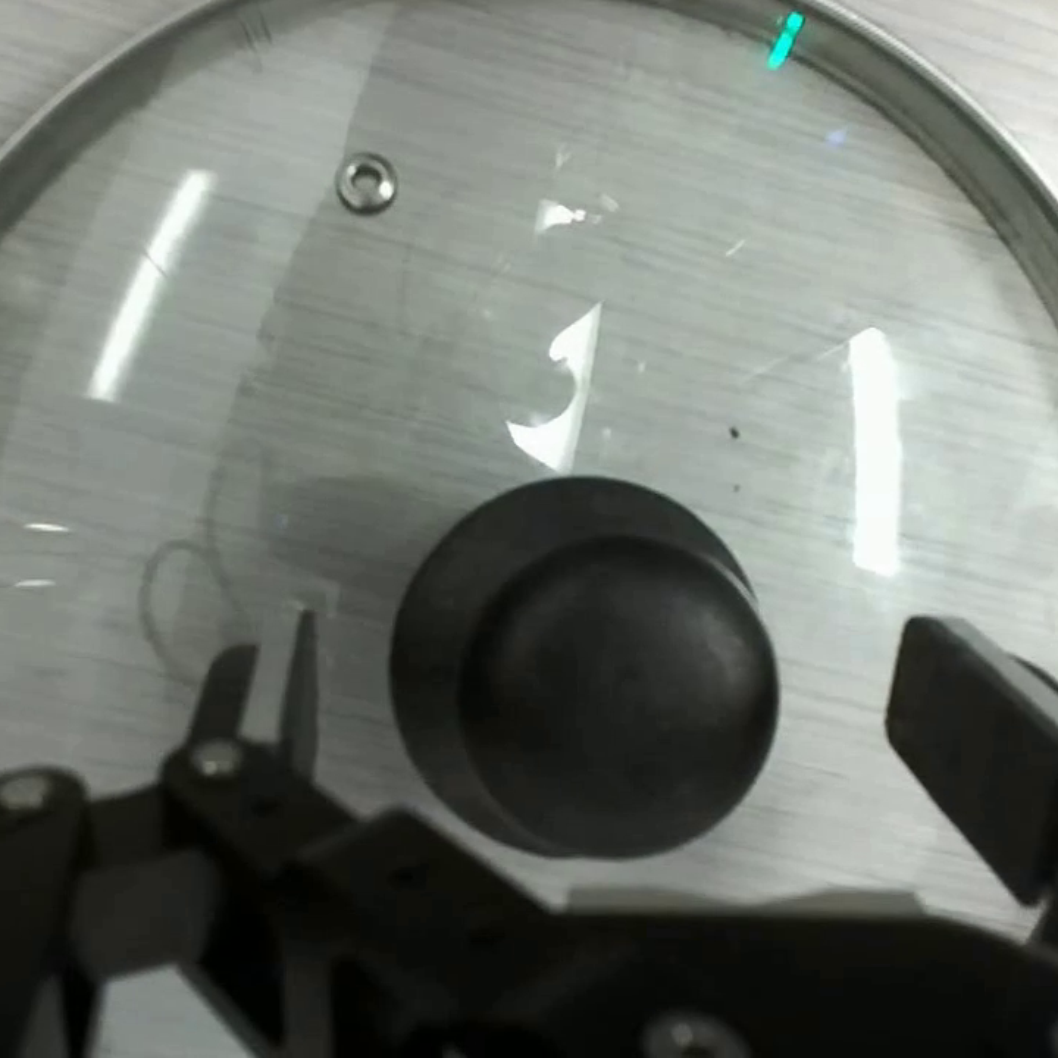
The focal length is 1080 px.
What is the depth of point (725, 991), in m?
0.09
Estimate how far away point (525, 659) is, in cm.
16.0
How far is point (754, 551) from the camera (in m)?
0.22
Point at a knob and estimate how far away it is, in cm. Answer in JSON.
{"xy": [617, 692], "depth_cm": 16.0}
